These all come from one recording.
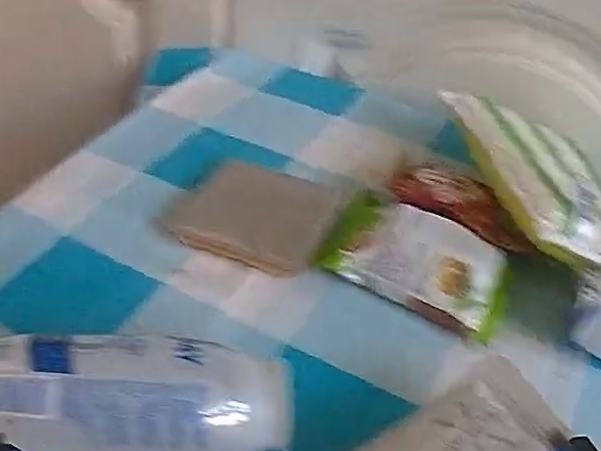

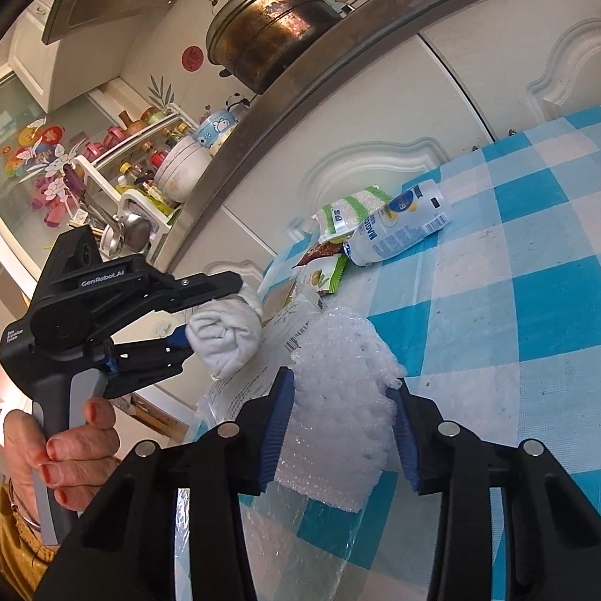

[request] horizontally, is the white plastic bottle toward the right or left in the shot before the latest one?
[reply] Left
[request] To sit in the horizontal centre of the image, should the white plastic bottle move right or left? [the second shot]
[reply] Left
